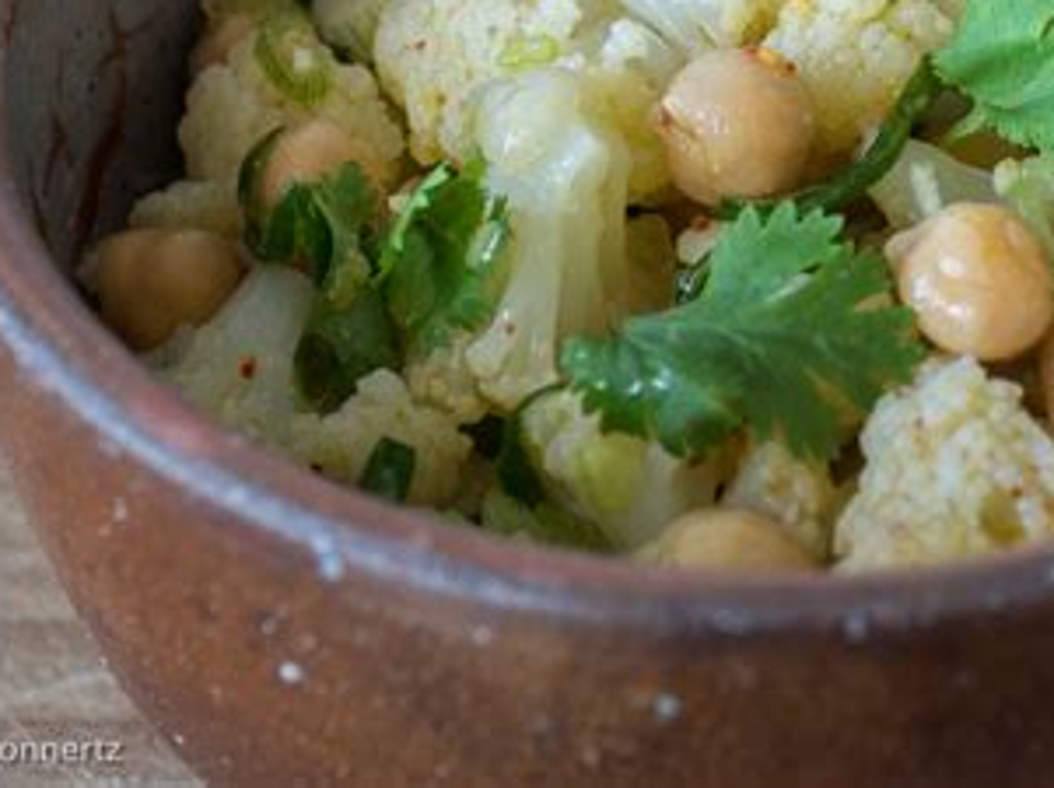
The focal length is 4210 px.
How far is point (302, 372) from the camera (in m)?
0.321
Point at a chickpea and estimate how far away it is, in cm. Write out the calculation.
Location: (975, 281)
Edges: (898, 232), (1045, 330)
Size in pixels = sqrt((1045 - 898)**2 + (330 - 232)**2) = 177 px
Actual size ~ 1.3 cm
Depth = focal length * actual size / size in pixels = 4210 * 1.3 / 177 = 30.9 cm
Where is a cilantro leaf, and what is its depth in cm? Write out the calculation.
Location: (754, 344)
Edges: (586, 401), (905, 309)
Size in pixels = sqrt((905 - 586)**2 + (401 - 309)**2) = 332 px
Actual size ~ 2.3 cm
Depth = focal length * actual size / size in pixels = 4210 * 2.3 / 332 = 29.2 cm
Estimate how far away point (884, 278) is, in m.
0.301
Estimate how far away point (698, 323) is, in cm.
30.1
